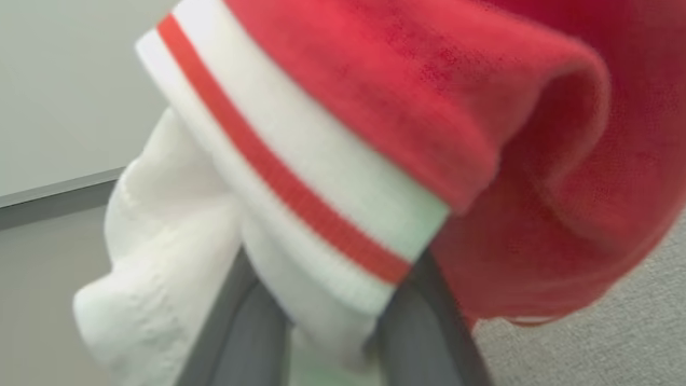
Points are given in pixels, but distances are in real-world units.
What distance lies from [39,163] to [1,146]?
0.06 m

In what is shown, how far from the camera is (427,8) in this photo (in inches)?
2.55

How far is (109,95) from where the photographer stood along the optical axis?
0.77m

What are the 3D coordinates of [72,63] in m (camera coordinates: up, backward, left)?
(0.184, -0.719, 0.386)

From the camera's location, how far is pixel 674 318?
0.23 m

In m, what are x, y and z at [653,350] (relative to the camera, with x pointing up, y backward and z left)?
(-0.063, -0.227, -0.125)

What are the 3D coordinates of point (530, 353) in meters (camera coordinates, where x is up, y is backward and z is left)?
(-0.068, -0.241, -0.080)

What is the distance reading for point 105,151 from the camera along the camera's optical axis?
0.82 m

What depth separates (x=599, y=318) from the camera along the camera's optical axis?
0.24 metres

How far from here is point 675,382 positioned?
0.22 metres

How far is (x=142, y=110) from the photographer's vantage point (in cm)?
79.2

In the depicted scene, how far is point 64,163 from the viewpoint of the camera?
2.682ft

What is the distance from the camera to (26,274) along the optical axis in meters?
0.80
